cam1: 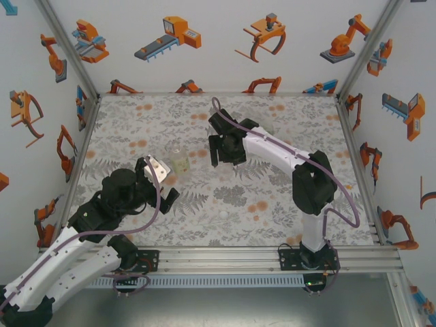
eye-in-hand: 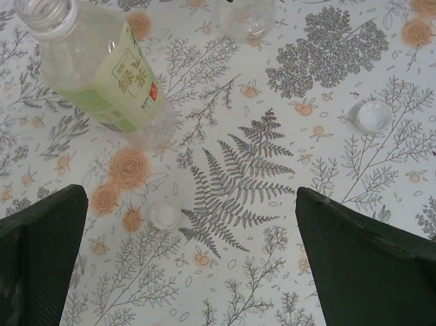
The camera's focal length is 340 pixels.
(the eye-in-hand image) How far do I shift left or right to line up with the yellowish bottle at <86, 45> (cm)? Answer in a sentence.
Measured sideways from the fingers, the position of the yellowish bottle at <86, 45> is 6.1 centimetres to the left.
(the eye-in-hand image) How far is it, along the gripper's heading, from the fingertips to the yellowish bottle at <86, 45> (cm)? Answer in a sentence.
Looking down the gripper's axis, the fingertips are behind the yellowish bottle at <86, 45> by 9.1 centimetres.
